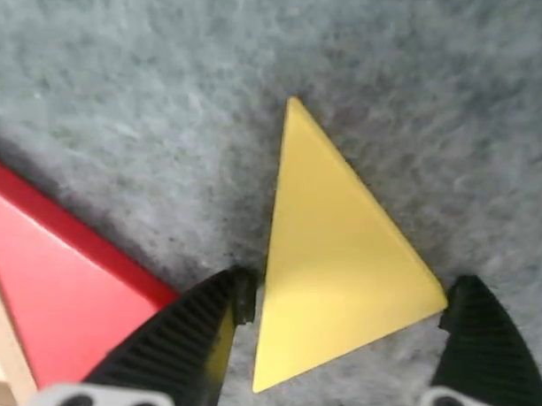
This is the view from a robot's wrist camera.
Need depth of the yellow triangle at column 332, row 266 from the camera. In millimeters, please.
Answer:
104 millimeters.
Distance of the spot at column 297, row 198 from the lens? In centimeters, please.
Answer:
9.7 centimeters.
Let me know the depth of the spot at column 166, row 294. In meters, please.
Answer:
0.118 meters.
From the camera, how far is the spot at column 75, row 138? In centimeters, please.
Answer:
9.6 centimeters.
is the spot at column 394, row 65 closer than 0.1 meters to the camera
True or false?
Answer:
True.
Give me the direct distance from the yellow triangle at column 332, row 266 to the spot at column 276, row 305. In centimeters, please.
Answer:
2.1 centimeters.
